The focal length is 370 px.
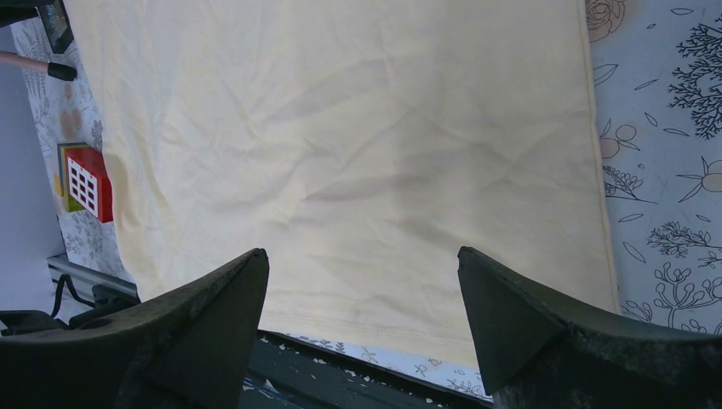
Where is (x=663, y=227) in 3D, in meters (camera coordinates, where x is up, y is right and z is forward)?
(-0.010, 0.150, 0.183)

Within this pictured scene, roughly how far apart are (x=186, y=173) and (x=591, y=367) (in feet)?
1.315

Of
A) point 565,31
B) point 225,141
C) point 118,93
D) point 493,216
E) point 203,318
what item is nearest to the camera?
point 203,318

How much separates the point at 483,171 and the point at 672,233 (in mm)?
98

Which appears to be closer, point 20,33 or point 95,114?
point 95,114

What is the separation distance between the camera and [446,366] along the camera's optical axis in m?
0.269

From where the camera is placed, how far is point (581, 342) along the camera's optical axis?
64 millimetres

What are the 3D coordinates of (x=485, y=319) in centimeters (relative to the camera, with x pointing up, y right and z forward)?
(-3.5, 3.8, 11.6)

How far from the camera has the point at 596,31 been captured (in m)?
0.180

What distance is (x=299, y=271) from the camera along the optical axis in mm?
326

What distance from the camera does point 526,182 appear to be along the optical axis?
8.34 inches

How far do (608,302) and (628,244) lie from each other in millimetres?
34

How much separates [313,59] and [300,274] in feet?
0.586

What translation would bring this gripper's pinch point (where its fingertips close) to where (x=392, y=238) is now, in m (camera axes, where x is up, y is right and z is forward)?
(-0.003, 0.021, 0.119)

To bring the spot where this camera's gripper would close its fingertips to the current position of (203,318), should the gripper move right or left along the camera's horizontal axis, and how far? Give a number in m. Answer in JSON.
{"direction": "left", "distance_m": 0.039}

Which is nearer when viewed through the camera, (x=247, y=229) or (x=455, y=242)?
(x=455, y=242)

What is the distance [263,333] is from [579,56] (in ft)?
1.167

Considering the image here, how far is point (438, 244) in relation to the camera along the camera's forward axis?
249 millimetres

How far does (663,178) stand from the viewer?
0.178 m

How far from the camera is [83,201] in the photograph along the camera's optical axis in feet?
1.553

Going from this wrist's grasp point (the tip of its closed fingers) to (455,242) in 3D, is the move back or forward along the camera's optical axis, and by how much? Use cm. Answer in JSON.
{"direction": "forward", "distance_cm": 9.3}

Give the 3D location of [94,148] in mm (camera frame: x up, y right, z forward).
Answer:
(82, -370, 498)

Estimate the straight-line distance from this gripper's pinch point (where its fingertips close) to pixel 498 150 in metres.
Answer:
0.116

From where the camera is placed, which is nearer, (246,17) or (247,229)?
(246,17)

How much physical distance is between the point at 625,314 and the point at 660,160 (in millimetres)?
84

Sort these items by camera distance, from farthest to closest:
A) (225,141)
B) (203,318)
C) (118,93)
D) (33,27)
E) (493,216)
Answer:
(33,27), (118,93), (225,141), (493,216), (203,318)

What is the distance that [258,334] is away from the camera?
385 mm
